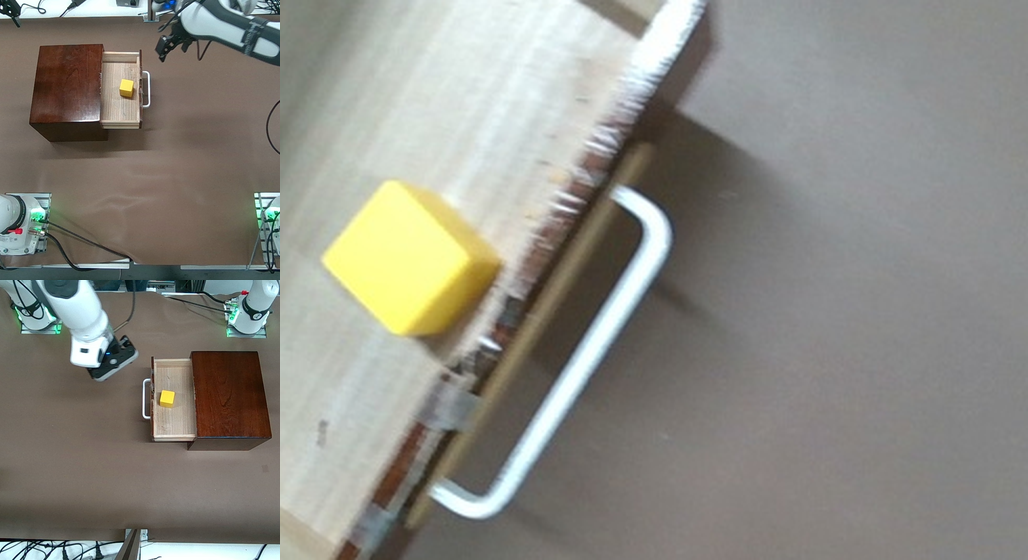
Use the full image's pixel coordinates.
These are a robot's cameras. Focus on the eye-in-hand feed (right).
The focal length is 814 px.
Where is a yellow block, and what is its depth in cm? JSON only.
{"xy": [407, 259], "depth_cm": 34.5}
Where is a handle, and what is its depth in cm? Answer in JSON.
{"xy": [586, 355], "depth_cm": 36.0}
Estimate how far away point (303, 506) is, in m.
0.418
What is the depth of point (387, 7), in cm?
38.5
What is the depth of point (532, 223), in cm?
38.6
